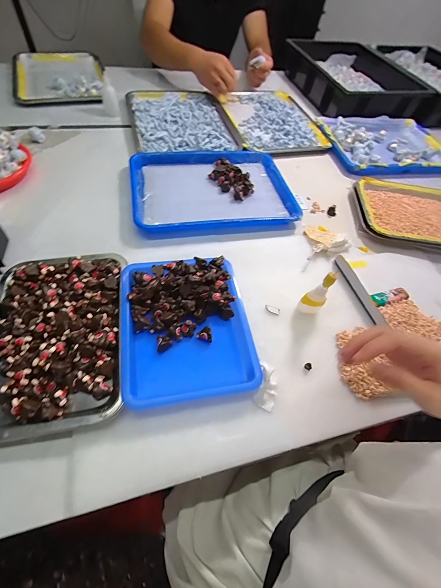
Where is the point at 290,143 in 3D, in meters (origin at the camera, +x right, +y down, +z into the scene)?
(0.184, -0.401, 0.715)

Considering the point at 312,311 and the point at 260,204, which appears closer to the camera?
the point at 312,311

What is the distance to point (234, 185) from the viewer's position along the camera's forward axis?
1.868ft

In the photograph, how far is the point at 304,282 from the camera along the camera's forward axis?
1.509 feet

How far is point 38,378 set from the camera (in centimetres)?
30.3

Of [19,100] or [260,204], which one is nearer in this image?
[260,204]

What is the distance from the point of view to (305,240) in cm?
51.2

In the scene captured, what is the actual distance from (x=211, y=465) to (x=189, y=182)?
1.763ft

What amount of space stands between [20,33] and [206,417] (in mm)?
2065

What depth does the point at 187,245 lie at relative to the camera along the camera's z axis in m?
0.477

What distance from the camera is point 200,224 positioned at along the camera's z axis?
47.9 cm

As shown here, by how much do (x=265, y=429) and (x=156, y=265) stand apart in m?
0.278

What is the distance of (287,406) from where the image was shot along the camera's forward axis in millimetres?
335

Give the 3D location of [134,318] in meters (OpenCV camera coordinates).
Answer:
(-0.123, 0.036, 0.362)

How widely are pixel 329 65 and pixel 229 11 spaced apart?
1.344 ft

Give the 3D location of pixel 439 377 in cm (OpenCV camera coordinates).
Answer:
(19.7, 7.6, 24.1)

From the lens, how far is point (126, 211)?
1.601ft

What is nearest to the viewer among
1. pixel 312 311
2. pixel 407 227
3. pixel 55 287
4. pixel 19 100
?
pixel 55 287

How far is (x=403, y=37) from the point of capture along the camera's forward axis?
151.7 centimetres

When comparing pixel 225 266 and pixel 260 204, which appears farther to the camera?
pixel 260 204

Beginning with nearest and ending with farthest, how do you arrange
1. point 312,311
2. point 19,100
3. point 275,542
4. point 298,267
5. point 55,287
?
point 275,542 < point 55,287 < point 312,311 < point 298,267 < point 19,100

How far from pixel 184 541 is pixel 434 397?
33.9 cm

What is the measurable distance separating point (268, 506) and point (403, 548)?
19.0 cm
